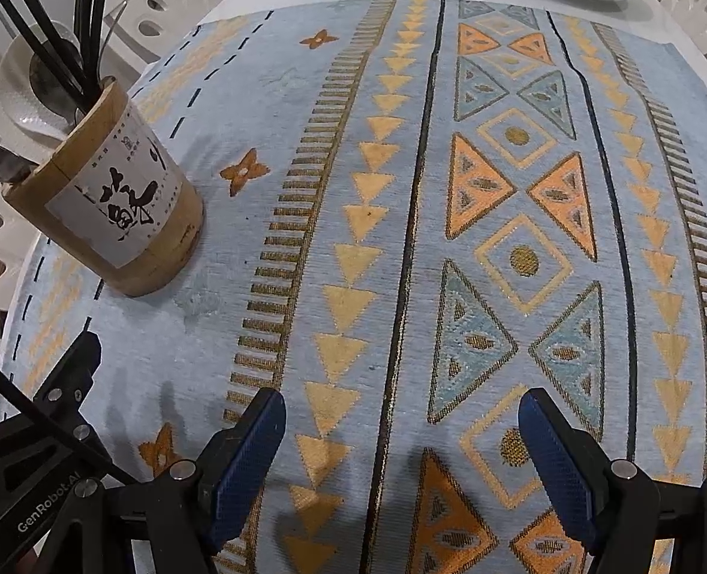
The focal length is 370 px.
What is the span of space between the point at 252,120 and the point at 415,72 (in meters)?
0.141

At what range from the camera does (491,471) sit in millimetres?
152

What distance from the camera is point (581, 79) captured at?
0.237 metres

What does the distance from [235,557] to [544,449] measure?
0.558 ft

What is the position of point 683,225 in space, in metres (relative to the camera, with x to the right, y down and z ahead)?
(0.223, -0.045, 0.175)

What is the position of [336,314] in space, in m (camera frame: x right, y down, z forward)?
(-0.009, 0.015, 0.198)

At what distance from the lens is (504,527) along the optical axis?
13.9cm

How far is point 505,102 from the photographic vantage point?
0.792ft

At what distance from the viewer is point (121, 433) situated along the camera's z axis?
0.194 m

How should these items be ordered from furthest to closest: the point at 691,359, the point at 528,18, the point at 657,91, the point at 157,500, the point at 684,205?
the point at 528,18 > the point at 657,91 > the point at 684,205 > the point at 691,359 > the point at 157,500

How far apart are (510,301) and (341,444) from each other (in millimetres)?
115

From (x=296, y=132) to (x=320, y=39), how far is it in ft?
0.536

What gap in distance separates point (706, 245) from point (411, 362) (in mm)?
223

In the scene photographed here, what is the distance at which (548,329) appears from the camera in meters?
0.173

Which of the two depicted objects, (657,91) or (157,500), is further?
(657,91)

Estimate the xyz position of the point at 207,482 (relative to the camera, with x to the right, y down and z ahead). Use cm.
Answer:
(-3.5, 4.4, 7.2)

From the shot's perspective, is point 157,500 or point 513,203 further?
point 513,203

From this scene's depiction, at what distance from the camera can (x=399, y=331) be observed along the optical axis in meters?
0.189

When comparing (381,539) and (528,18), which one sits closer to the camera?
(381,539)

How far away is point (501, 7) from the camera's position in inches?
12.83

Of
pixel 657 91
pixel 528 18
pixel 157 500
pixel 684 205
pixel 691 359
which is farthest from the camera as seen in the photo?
pixel 528 18

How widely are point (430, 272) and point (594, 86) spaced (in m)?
0.235

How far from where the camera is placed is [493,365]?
0.172 metres
